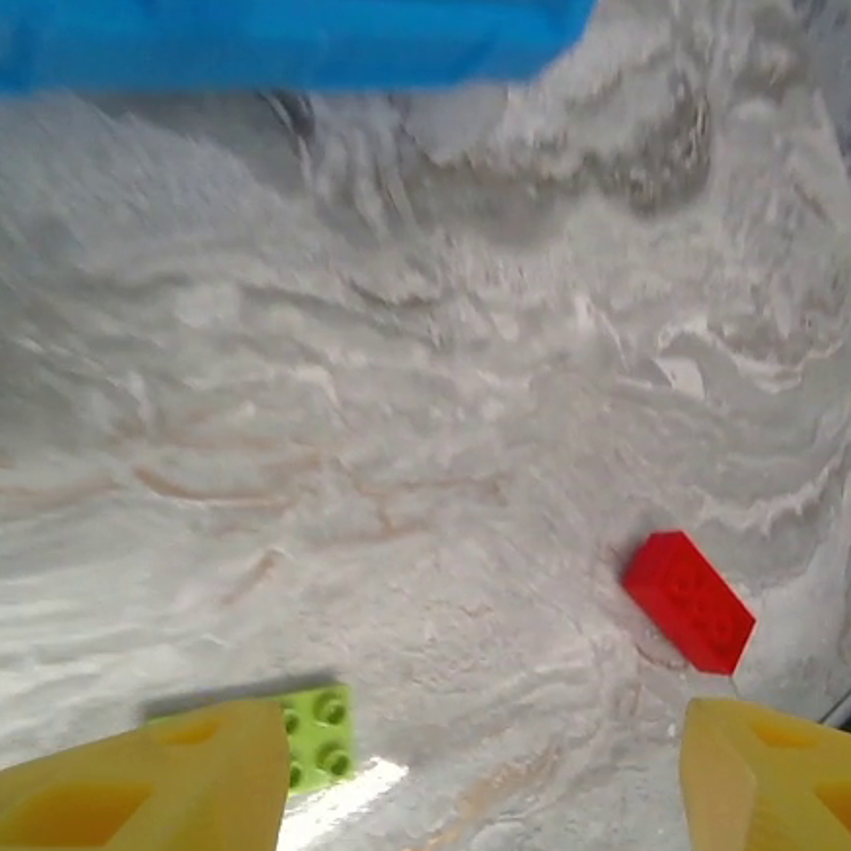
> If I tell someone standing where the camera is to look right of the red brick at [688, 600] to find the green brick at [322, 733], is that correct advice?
no
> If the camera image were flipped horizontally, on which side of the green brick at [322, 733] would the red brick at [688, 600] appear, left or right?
left
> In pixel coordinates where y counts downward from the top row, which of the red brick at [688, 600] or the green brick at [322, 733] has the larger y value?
the green brick
